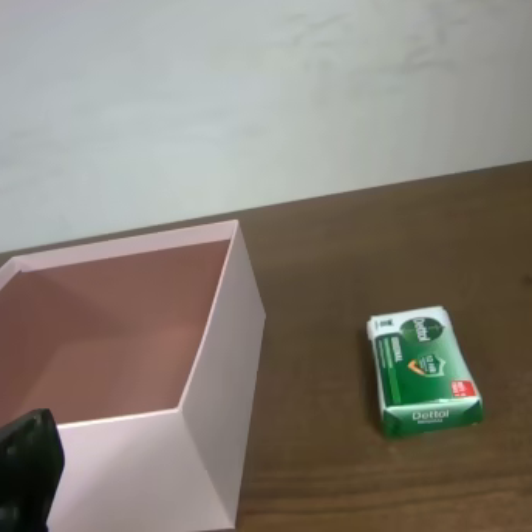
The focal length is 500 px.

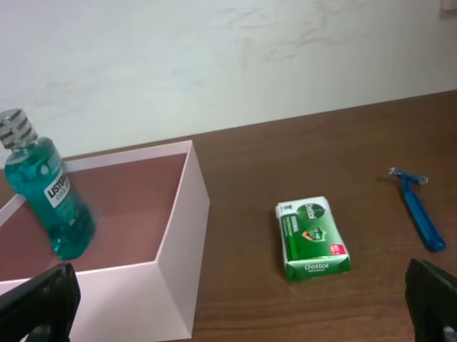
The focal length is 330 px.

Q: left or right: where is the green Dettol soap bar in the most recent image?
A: right
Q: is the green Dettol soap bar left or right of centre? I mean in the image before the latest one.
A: right
